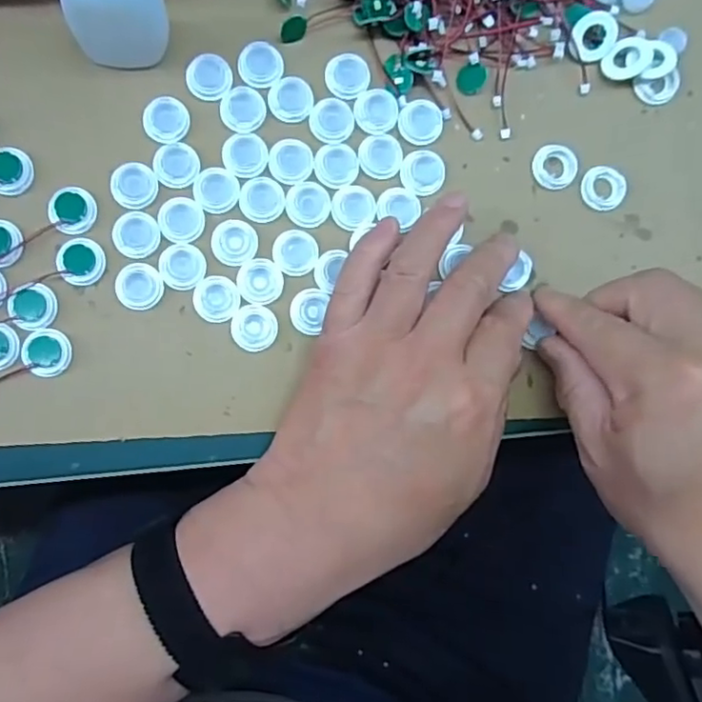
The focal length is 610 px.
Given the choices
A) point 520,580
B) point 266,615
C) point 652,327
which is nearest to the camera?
point 266,615

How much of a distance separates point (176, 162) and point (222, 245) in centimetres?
4.7

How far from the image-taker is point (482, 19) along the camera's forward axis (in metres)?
0.327

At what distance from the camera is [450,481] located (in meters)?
0.261

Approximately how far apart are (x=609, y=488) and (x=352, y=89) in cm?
22.6

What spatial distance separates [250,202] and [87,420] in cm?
13.5

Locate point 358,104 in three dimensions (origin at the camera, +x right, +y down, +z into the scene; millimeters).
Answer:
(1, -125, 317)

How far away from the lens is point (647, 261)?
348 millimetres

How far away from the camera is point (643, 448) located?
10.12 inches

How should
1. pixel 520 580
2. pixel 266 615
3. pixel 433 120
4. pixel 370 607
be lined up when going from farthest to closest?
pixel 520 580, pixel 370 607, pixel 433 120, pixel 266 615

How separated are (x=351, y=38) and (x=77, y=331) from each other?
8.10 inches

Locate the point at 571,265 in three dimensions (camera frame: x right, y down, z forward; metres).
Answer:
(0.111, -0.044, 0.338)

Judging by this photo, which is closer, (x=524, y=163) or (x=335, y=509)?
(x=335, y=509)

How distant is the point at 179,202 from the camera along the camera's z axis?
294 millimetres

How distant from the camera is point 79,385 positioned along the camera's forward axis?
280 millimetres

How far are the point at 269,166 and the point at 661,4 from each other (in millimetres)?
230

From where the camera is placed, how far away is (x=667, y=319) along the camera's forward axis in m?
0.279

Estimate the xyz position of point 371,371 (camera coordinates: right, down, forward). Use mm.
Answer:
(7, 10, 267)

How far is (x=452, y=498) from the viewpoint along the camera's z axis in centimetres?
26.5

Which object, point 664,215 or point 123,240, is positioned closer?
point 123,240

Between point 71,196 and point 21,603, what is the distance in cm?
19.2

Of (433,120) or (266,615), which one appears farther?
(433,120)

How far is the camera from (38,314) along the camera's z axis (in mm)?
272
